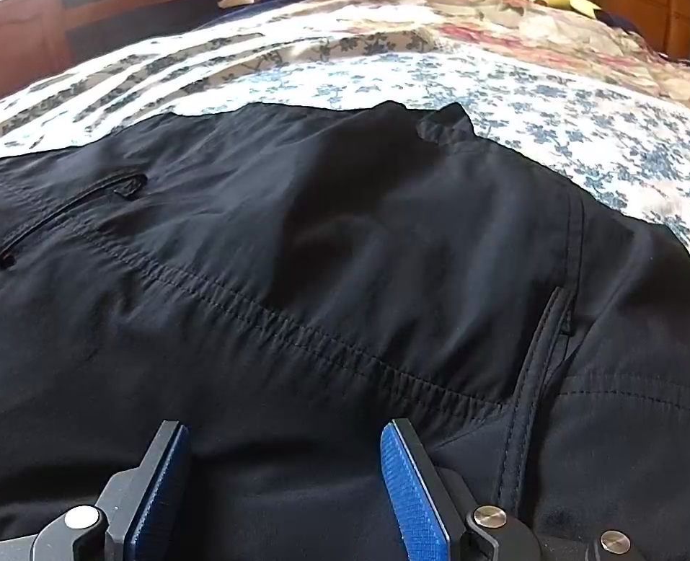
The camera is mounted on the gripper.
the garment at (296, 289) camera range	150 mm
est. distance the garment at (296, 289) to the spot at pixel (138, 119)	353 mm
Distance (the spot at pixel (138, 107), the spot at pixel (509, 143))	376 mm
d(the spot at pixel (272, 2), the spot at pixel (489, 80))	903 mm
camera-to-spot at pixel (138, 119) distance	395 mm
